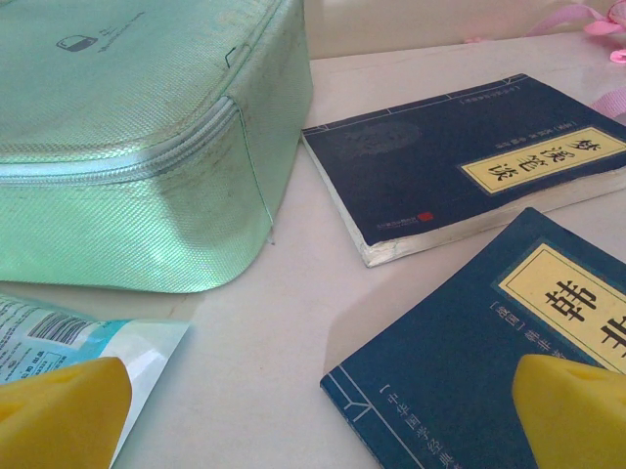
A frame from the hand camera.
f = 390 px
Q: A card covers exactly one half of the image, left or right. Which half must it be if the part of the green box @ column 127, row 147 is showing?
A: right
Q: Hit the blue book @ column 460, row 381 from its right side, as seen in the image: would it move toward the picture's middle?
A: yes
